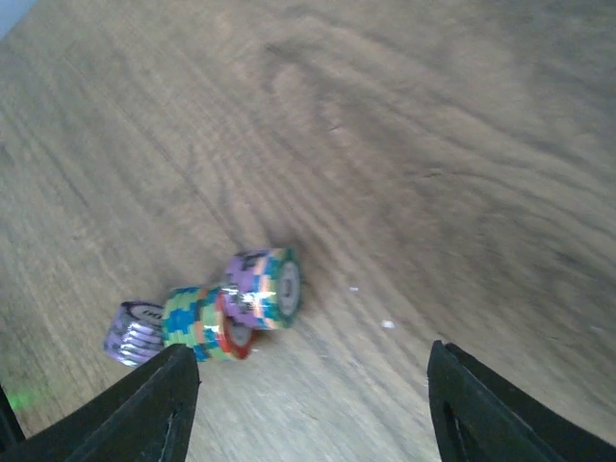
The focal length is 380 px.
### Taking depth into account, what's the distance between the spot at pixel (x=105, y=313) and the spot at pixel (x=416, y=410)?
19.1 centimetres

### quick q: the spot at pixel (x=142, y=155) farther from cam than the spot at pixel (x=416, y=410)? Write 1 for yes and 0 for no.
1

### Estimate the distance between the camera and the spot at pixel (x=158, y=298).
22.7 centimetres

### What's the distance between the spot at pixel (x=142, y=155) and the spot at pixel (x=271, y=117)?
9.3 centimetres

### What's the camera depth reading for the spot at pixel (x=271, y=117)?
23.1 centimetres

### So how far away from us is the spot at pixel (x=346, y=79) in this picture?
22.3 centimetres

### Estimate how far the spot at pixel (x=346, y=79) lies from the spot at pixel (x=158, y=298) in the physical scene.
17.4 centimetres

